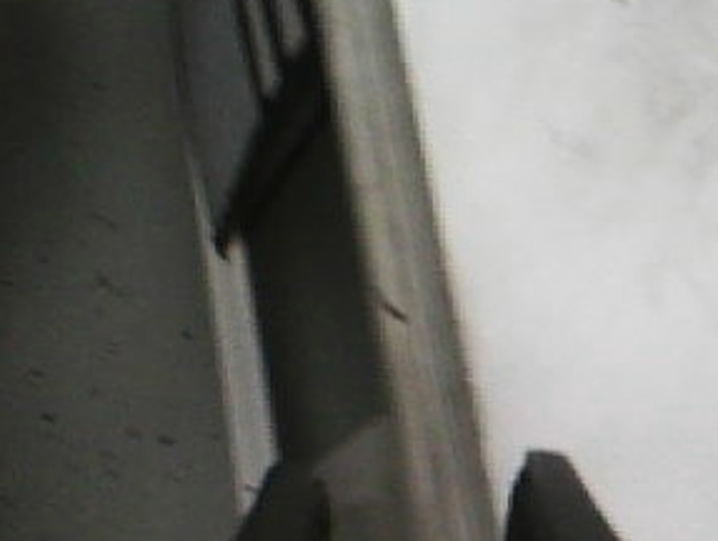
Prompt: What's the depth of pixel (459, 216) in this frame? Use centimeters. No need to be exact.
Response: 28 cm.

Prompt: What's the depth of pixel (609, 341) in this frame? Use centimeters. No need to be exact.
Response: 26 cm.

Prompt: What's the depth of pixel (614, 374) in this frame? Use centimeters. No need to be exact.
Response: 25 cm.

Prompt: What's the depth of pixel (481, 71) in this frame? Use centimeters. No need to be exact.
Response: 28 cm.

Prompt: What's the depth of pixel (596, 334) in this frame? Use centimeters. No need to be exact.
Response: 26 cm.

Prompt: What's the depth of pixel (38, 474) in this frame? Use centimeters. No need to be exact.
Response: 107 cm.

